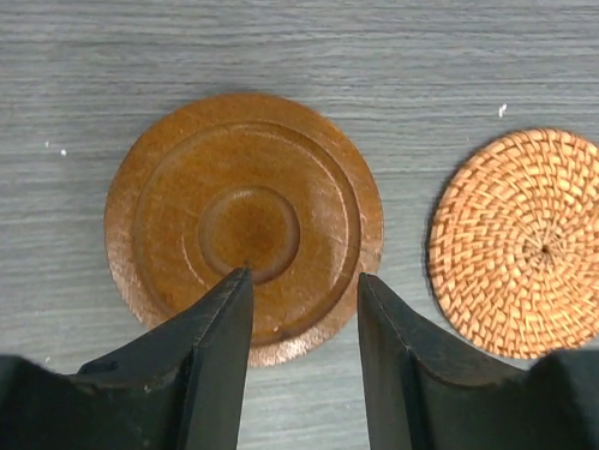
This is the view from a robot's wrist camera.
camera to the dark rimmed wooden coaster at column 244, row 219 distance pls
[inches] 7.4 inches
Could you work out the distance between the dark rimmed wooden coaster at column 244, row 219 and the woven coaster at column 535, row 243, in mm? 131 millimeters
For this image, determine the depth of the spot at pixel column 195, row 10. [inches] 7.3 inches
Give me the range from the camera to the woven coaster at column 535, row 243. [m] 0.209 meters
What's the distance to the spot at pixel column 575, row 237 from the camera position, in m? 0.213 meters
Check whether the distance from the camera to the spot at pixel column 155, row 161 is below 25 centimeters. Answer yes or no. yes
